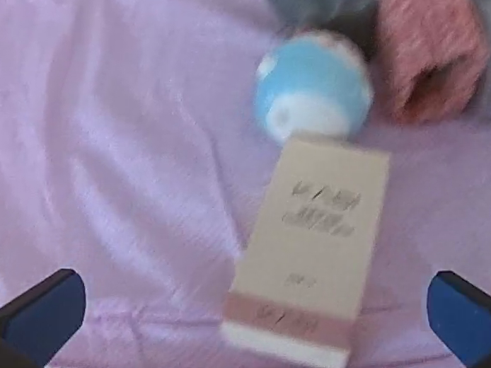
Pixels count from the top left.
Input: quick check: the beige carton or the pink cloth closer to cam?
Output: The beige carton.
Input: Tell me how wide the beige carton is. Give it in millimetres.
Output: 40 mm.
